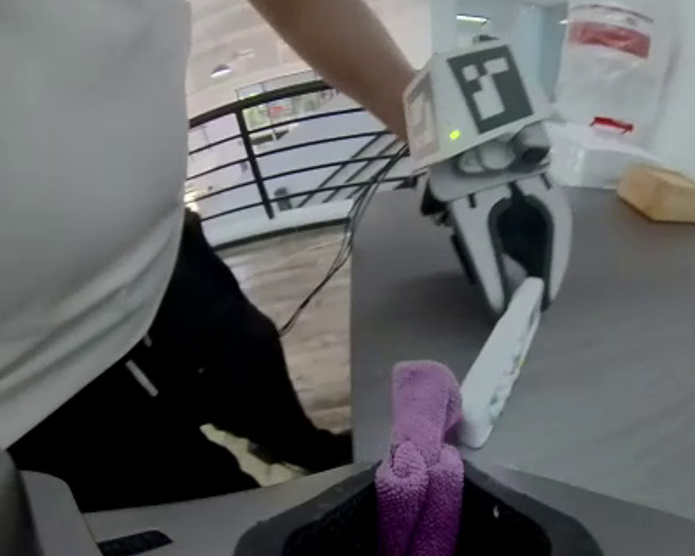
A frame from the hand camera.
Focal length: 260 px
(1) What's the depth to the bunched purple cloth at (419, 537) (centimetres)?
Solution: 6.4 centimetres
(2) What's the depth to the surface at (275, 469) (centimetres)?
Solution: 82.0 centimetres
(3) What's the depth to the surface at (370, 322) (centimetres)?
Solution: 24.1 centimetres
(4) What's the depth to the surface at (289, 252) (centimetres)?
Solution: 215.6 centimetres
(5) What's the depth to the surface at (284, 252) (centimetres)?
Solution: 218.2 centimetres
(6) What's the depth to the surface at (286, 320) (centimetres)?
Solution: 155.9 centimetres
